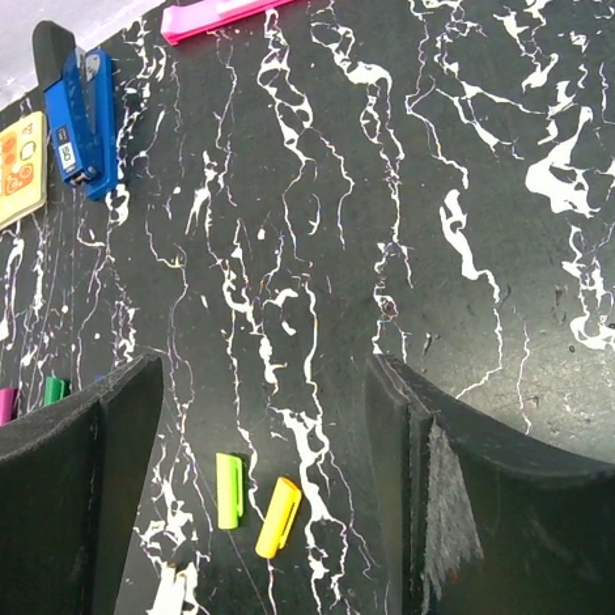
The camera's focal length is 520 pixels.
Ranking the objects by how close they appear to the image's bottom edge, closest first, does the pink bar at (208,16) rank above the yellow cap at (284,503)? Answer: no
Suppose the lens is sharp at the distance of the blue stapler. Is the yellow cap at (284,503) blurry from being in front of the focus or behind the focus? Answer: in front of the focus
Suppose the frame gets spun around a half turn. Would the pink bar then be to the left or right of the blue stapler? Answer: left
If the camera may only move in a straight line, which of the blue stapler or the yellow cap at (284,503) is the longer trip to bump? Answer: the blue stapler
Starting at the blue stapler in the picture, which horizontal direction leads away from the pink bar, right or left? Answer: left
Which of the yellow cap at (284,503) or the blue stapler has the larger y coordinate if y increases downward in the image? Answer: the yellow cap
